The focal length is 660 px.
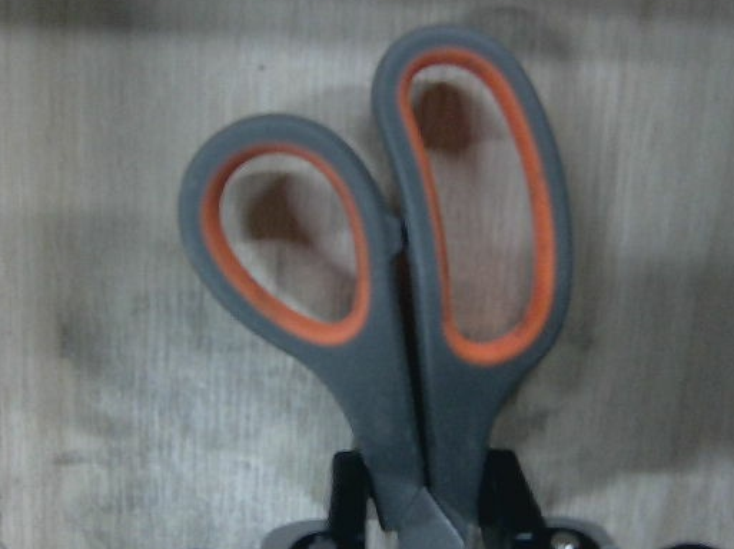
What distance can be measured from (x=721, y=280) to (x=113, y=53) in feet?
0.48

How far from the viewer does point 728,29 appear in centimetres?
14.3

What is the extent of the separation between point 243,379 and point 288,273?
0.03 meters

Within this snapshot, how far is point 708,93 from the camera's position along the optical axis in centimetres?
14.5

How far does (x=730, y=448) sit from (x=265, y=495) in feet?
0.37

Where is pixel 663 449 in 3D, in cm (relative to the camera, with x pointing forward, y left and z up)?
(15.5, -7.1, -4.2)

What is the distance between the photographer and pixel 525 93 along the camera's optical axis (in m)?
0.13

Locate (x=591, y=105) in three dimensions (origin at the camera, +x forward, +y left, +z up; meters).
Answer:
(0.145, -0.049, 0.037)

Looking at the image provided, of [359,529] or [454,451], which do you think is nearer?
[359,529]

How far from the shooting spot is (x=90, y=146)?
0.15 meters

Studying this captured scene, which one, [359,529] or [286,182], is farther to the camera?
[286,182]

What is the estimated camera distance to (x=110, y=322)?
0.15 metres

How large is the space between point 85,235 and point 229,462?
2.43 inches

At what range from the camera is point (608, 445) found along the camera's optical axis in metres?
0.15

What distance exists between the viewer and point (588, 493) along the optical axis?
0.514ft

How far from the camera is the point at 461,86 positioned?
0.14 metres

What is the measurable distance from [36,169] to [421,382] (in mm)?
96

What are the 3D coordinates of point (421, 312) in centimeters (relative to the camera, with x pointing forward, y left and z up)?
(13.5, -1.1, -0.8)

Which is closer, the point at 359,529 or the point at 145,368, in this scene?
the point at 359,529

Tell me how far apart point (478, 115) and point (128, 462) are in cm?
11.3

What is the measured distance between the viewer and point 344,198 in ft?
0.44
